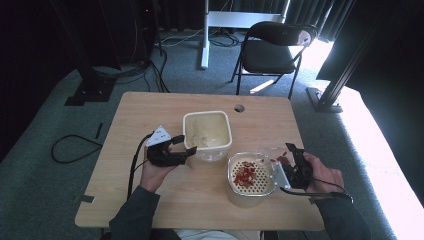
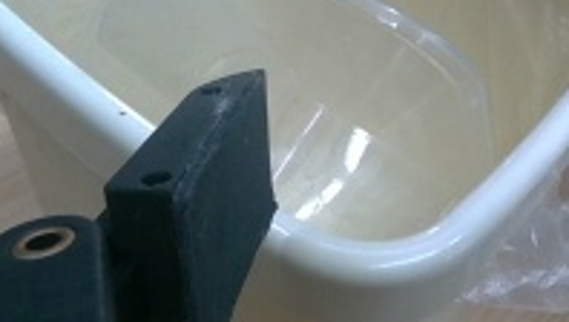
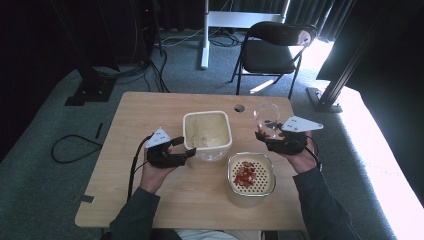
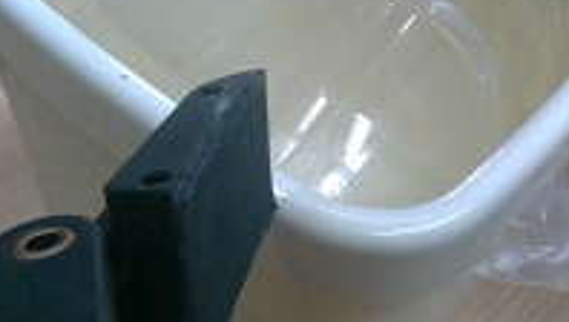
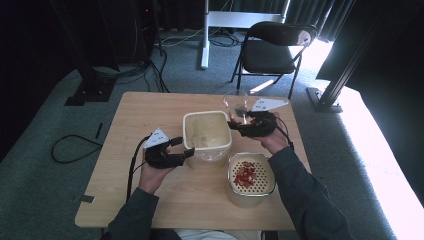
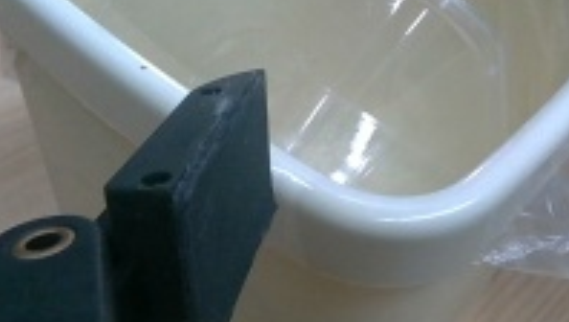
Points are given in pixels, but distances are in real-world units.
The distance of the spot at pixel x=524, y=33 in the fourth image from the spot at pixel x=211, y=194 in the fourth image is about 17.8cm.
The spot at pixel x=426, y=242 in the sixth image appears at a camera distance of 11.3cm.
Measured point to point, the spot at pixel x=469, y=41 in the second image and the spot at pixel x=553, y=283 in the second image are 12.7cm apart.
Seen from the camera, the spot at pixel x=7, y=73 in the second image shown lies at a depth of 15.7cm.
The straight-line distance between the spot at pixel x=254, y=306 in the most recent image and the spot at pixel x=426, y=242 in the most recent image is 5.9cm.
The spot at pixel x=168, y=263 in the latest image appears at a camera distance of 7.0cm.
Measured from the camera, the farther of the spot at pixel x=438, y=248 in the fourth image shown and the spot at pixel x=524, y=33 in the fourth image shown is the spot at pixel x=524, y=33 in the fourth image shown.
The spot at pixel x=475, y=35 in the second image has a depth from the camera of 23.3cm.
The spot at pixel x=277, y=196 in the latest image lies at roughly 11.7cm from the camera.
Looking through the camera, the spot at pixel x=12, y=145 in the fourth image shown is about 31.4cm away.
